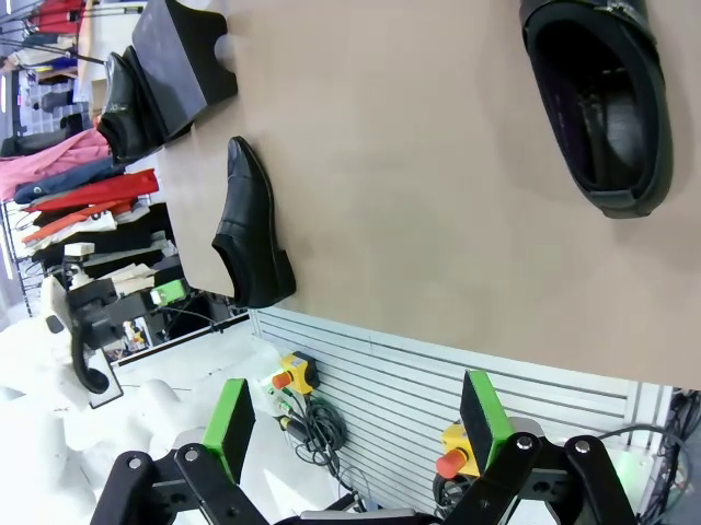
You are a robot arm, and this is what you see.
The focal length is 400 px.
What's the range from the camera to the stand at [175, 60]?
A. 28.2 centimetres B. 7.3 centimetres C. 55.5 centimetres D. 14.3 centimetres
C
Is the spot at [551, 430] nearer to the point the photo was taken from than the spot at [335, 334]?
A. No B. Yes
B
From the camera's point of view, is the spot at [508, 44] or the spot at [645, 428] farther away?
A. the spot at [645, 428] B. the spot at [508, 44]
A
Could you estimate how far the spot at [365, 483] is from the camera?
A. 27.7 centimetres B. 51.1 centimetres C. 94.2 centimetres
C
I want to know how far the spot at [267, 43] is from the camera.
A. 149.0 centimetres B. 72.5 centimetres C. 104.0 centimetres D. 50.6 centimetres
D
